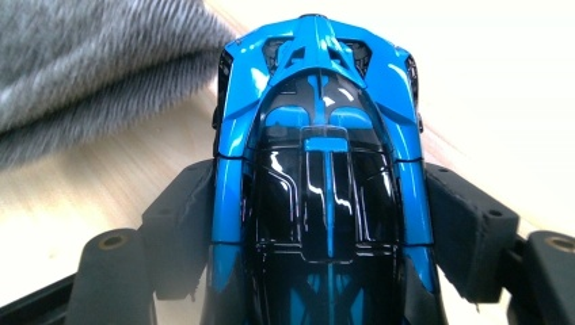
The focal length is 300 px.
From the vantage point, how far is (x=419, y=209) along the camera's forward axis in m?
0.076

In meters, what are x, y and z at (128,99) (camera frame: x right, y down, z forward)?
(-0.078, -0.031, 0.143)

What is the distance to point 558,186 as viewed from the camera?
0.167 meters

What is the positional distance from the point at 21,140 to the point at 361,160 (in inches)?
6.30

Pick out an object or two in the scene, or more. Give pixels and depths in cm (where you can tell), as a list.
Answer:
- sock (87, 61)
- toy car (326, 168): 7.3 cm

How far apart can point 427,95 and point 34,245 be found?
0.799 feet

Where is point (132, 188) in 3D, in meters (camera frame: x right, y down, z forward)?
(-0.088, 0.015, 0.166)

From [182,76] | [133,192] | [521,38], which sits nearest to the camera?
[182,76]

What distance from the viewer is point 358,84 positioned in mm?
83

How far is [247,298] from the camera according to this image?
2.78 inches

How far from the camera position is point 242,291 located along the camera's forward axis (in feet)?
0.229

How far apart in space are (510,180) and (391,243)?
14.0 centimetres

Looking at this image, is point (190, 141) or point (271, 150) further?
point (190, 141)

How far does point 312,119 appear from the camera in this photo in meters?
0.080

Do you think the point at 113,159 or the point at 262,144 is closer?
the point at 262,144

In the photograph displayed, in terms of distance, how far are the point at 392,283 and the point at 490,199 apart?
0.100 ft

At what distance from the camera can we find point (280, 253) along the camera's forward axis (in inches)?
2.81

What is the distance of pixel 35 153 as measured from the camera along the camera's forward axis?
14.5 cm
